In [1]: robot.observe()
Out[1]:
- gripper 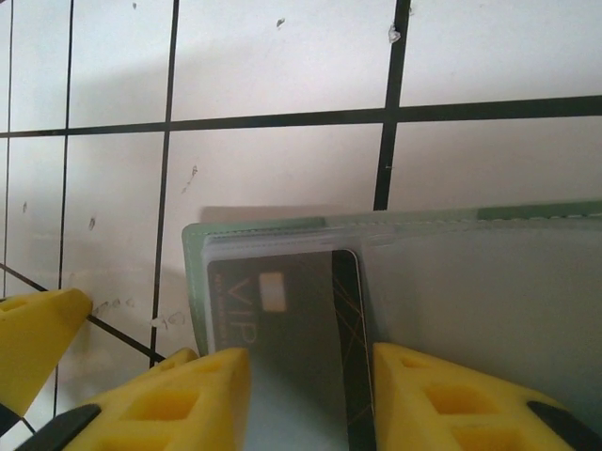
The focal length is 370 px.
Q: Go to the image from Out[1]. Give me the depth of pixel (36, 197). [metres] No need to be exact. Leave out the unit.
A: 0.24
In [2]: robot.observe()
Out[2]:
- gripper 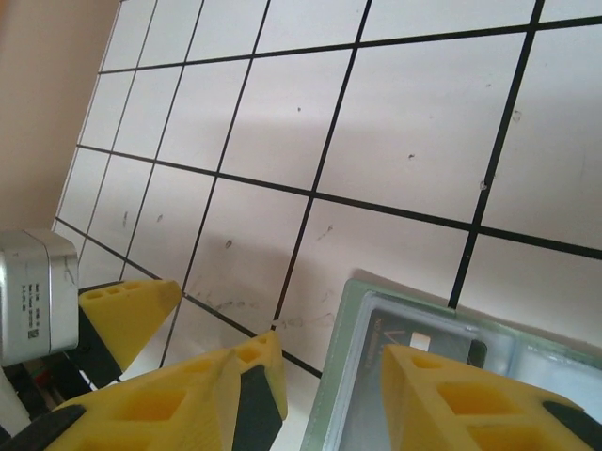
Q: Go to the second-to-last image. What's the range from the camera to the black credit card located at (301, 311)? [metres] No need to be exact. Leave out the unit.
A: 0.10
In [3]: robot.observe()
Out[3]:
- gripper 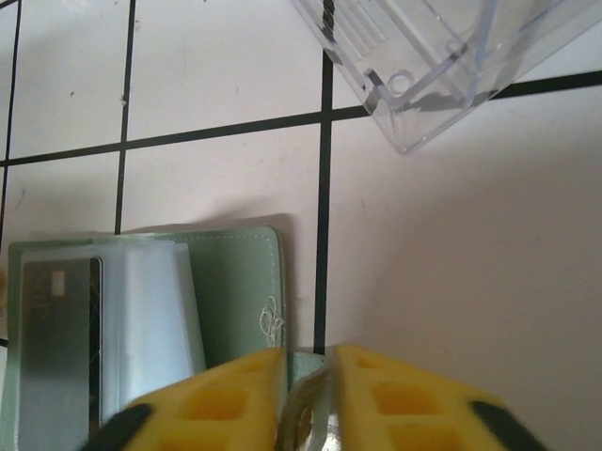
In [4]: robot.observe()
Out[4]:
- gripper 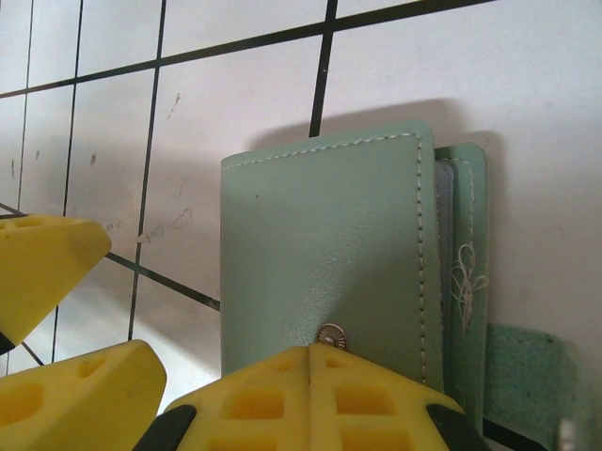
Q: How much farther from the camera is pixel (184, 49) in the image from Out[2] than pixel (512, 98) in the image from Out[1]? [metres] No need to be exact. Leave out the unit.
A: 0.29
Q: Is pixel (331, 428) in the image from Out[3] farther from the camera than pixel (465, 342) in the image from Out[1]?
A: yes
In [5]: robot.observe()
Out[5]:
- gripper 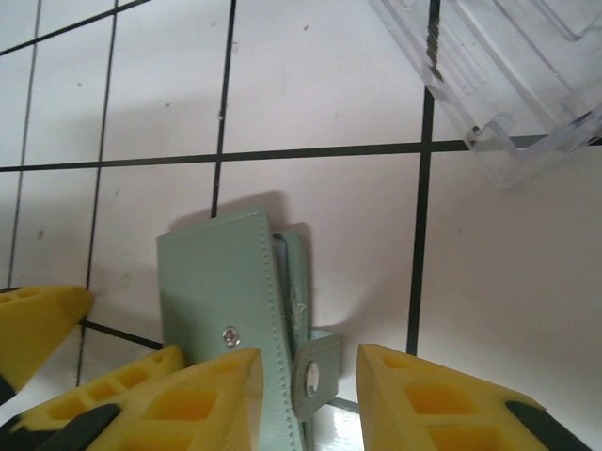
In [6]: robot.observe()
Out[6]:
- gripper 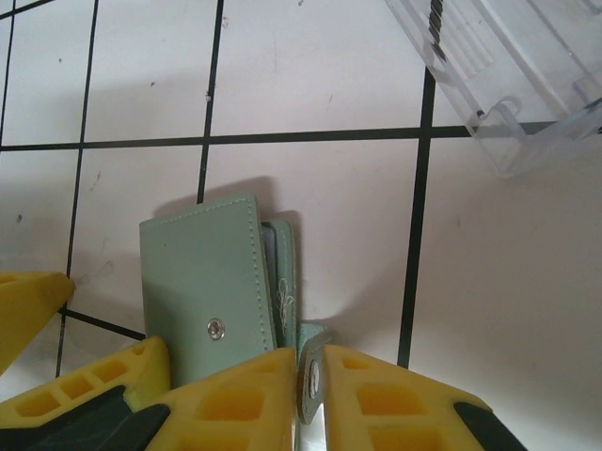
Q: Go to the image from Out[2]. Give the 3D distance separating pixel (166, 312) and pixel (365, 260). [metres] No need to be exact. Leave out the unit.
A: 0.14
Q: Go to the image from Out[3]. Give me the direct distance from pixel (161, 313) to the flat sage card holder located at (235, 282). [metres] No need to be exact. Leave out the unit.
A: 0.03
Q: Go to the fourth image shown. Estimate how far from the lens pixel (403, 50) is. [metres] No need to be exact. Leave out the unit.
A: 0.10
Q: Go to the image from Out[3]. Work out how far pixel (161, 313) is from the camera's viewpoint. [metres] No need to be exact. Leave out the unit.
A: 0.14
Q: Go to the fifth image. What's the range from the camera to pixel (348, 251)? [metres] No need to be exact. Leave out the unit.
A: 0.15
